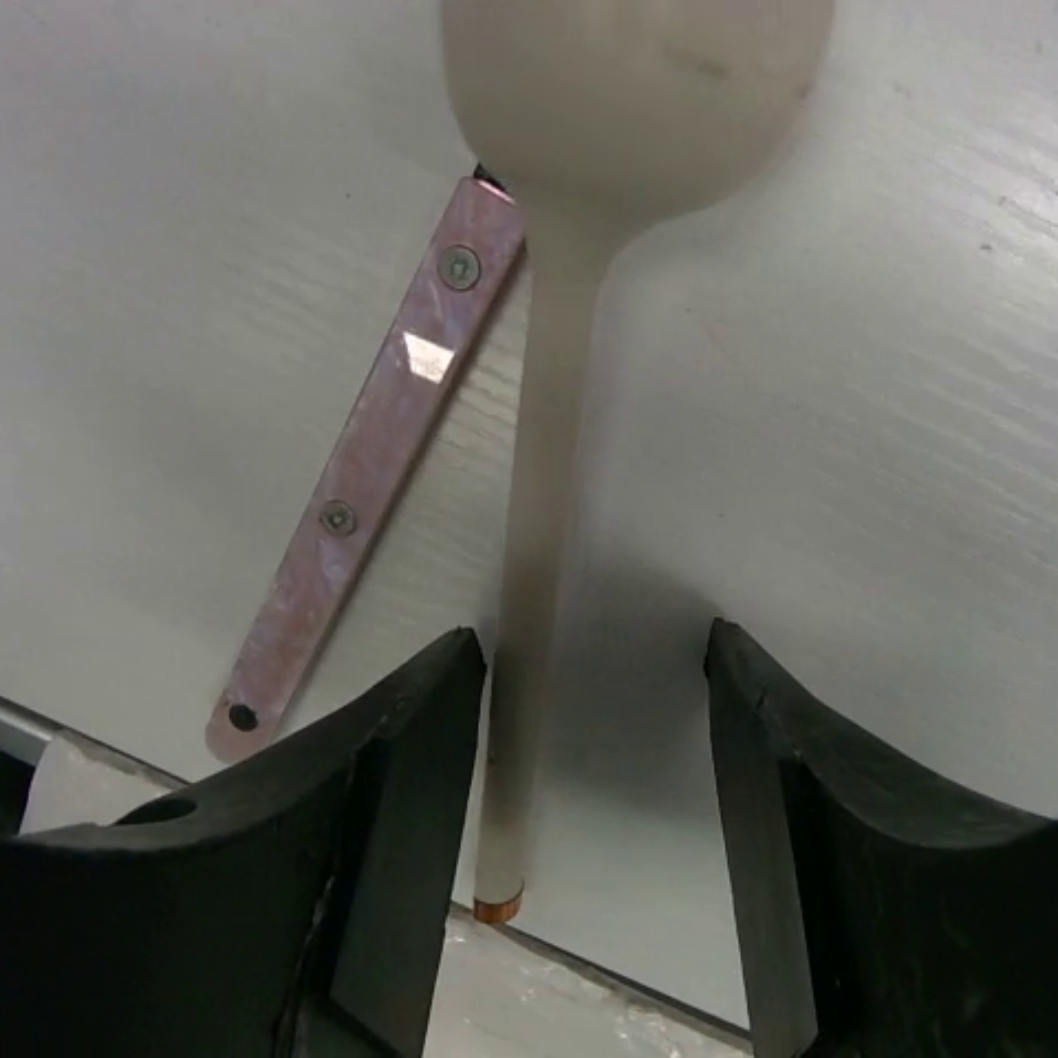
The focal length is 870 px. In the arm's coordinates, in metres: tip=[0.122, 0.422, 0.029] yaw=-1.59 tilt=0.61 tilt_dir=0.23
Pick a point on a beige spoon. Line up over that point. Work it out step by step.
Beige spoon: pixel (541, 444)
Where the gripper would land: (598, 637)
Offset right in the image ≈ -0.009 m
Offset up in the image ≈ 0.035 m
Image right, in the arm's axes = (cos(yaw), sin(yaw)) = (cos(-1.59), sin(-1.59)) = (-0.019, -1.000)
Image up, in the arm's axes = (-sin(yaw), cos(yaw)) = (1.000, -0.019)
Move = offset right · image right + offset up · image up = -0.009 · (-0.019, -1.000) + 0.035 · (1.000, -0.019) = (0.035, 0.008) m
New position = tip + move = (0.122, 0.422) + (0.035, 0.008) = (0.157, 0.430) m
Length of the move = √(0.035² + 0.008²) = 0.036 m
Lined up to begin with (within 0.02 m)? 0.036 ≥ 0.02, so no
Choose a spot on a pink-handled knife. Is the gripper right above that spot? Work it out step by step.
Pink-handled knife: pixel (364, 463)
Where the gripper would land: (598, 637)
Offset right in the image ≈ -0.040 m
Offset up in the image ≈ 0.031 m
Image right, in the arm's axes = (cos(yaw), sin(yaw)) = (cos(-1.59), sin(-1.59)) = (-0.019, -1.000)
Image up, in the arm's axes = (-sin(yaw), cos(yaw)) = (1.000, -0.019)
Move = offset right · image right + offset up · image up = -0.040 · (-0.019, -1.000) + 0.031 · (1.000, -0.019) = (0.032, 0.039) m
New position = tip + move = (0.122, 0.422) + (0.032, 0.039) = (0.154, 0.461) m
Length of the move = √(0.032² + 0.039²) = 0.050 m
Lined up (within 0.02 m)? 0.050 ≥ 0.02, so no
